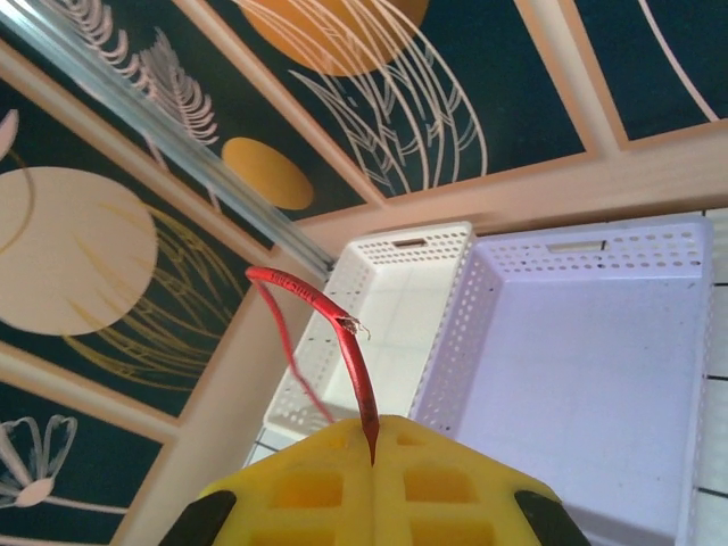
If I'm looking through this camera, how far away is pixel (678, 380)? 42cm
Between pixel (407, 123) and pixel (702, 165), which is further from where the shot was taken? pixel (407, 123)
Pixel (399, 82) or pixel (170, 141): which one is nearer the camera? pixel (399, 82)
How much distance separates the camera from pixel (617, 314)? 49cm
